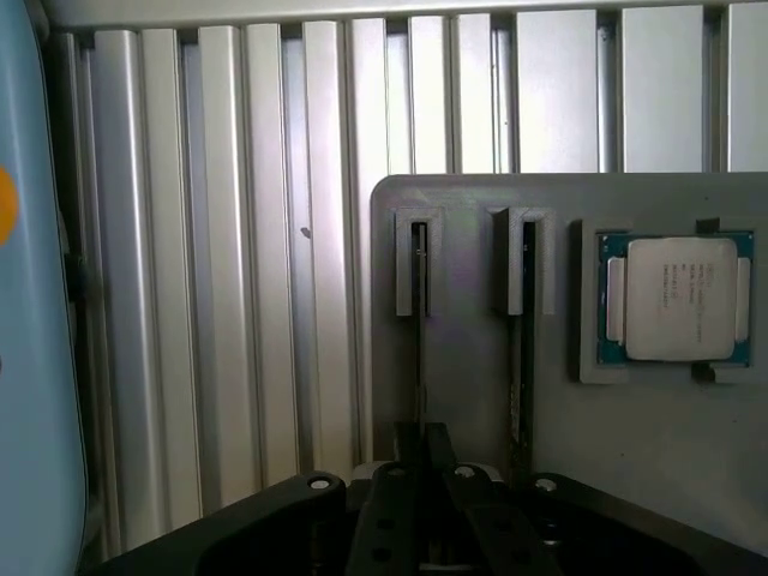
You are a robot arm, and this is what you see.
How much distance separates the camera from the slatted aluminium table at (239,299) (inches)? 7.3 inches or so.
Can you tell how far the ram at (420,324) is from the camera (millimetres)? 168 millimetres or so.
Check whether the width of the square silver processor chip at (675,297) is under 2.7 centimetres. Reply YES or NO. NO.
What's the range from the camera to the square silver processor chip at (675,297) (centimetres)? Close to 16.1 centimetres.
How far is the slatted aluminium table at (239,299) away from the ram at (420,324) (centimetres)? They're about 7.3 centimetres apart.
